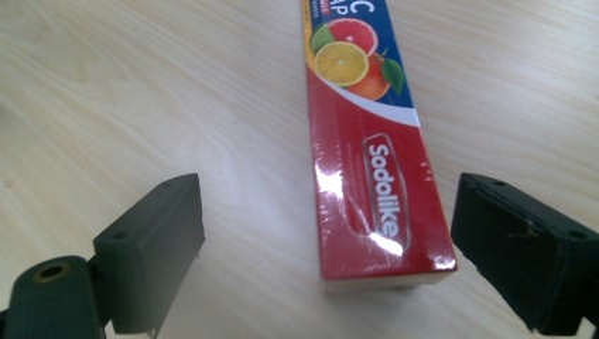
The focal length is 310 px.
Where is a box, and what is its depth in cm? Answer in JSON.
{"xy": [383, 235], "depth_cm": 12.1}
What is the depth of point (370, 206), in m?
0.126
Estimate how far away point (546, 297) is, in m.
0.065
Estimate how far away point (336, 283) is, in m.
0.122
